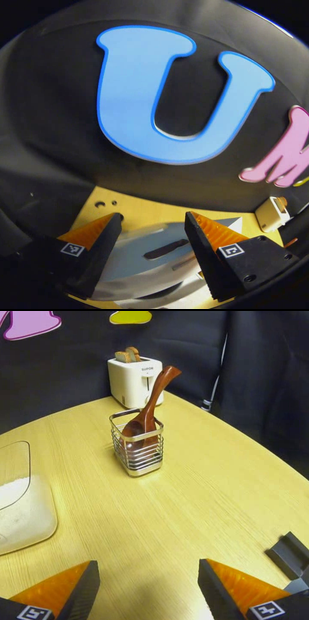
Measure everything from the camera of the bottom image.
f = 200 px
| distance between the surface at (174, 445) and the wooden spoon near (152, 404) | 147 mm. |
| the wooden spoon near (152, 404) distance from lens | 338 mm. |
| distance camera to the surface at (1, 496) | 307 mm. |
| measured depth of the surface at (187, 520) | 309 mm. |
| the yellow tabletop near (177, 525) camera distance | 301 mm. |
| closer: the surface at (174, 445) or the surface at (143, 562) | The surface at (143, 562). |
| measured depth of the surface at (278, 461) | 426 mm. |
